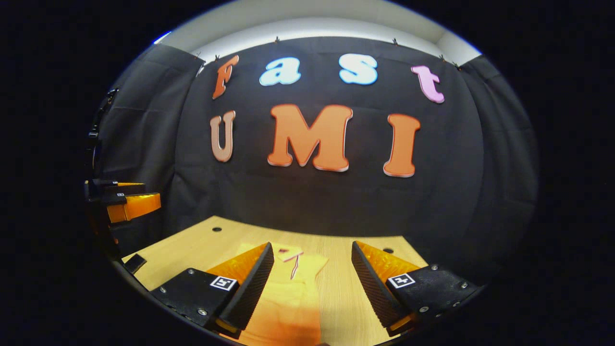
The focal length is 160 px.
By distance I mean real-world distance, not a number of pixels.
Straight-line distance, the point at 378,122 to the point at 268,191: 58 cm.
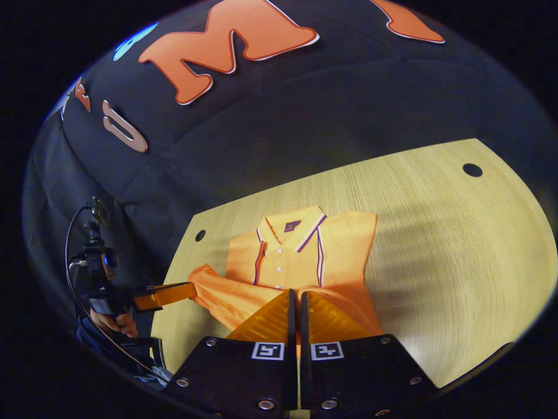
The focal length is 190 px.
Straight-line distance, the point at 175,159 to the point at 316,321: 59 cm.
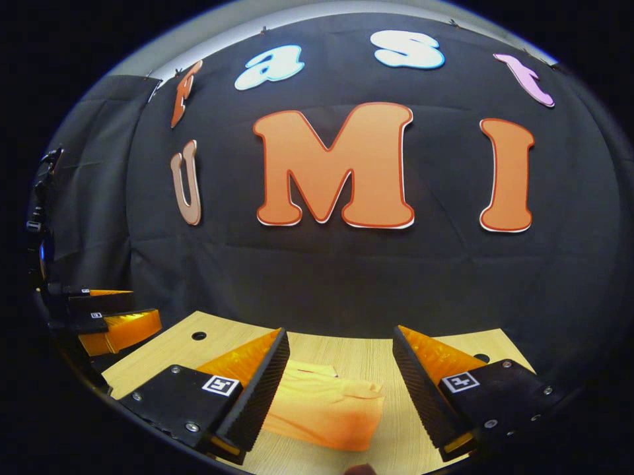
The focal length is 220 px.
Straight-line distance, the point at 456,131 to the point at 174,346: 93 cm.
